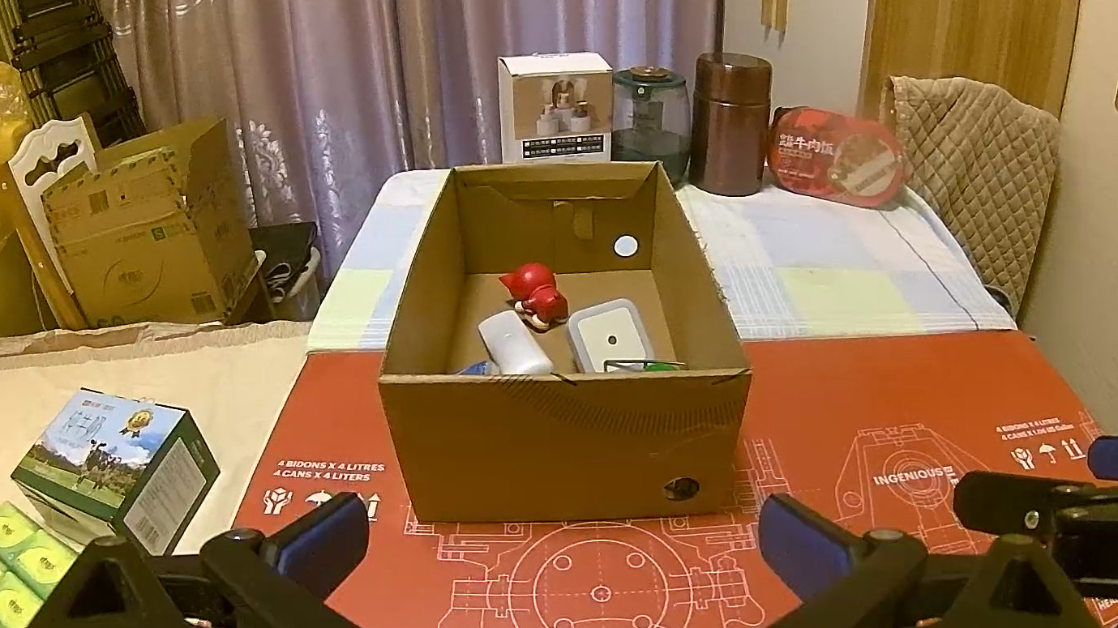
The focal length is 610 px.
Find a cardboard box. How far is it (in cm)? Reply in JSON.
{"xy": [149, 232], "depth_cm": 100.4}
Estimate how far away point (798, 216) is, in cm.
76.8
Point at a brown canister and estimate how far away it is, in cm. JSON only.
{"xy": [730, 104], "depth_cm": 74.9}
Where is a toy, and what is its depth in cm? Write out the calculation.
Pixel: (537, 299)
Endpoints: (521, 265), (551, 326)
Span in pixels = √((551 − 521)² + (326 − 265)²) = 68 px
Physical span ≈ 6.6 cm
Distance from the camera = focal length × physical span / span in pixels = 610 × 6.6 / 68 = 59.2 cm
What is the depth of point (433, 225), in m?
0.488
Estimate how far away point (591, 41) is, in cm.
150.6
